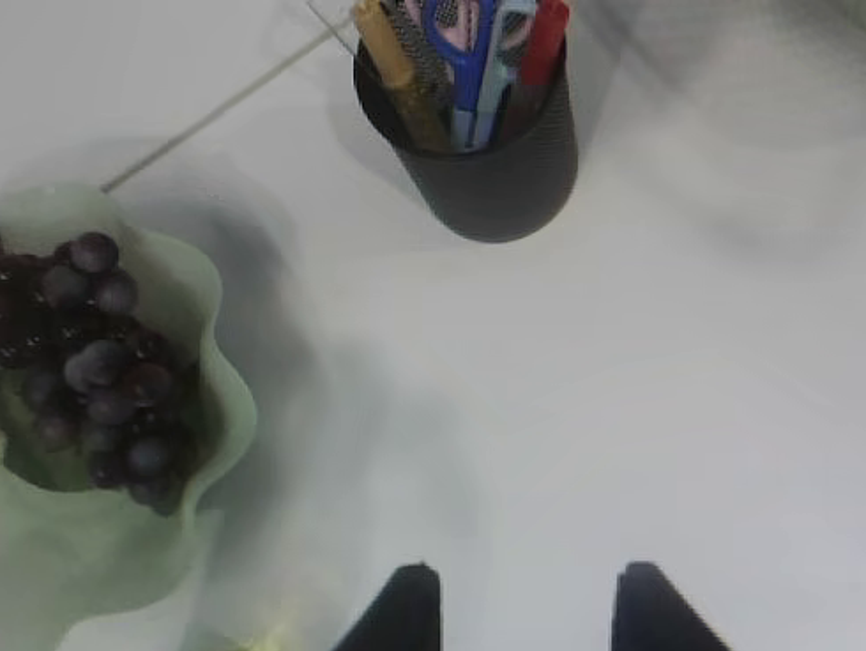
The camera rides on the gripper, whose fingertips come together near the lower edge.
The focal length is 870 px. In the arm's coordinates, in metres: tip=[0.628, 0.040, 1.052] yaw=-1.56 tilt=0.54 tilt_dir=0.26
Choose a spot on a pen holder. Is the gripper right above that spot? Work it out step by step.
Pen holder: at (493, 168)
Where the gripper would land: (605, 560)
Error right in the picture ~ -0.040 m
Error up in the picture ~ 0.153 m
Picture right, in the arm's axes = (cos(yaw), sin(yaw)) = (cos(-1.56), sin(-1.56)) = (0.011, -1.000)
Picture up, in the arm's axes = (-sin(yaw), cos(yaw)) = (1.000, 0.011)
Move = error right * picture right + error up * picture up = -0.040 * (0.011, -1.000) + 0.153 * (1.000, 0.011) = (0.153, 0.042) m
Goal = tip + move = (0.628, 0.040) + (0.153, 0.042) = (0.781, 0.082) m
Length of the move = sqrt(0.153**2 + 0.042**2) = 0.159 m
Lined up (within 0.02 m)? 0.159 >= 0.02, so no
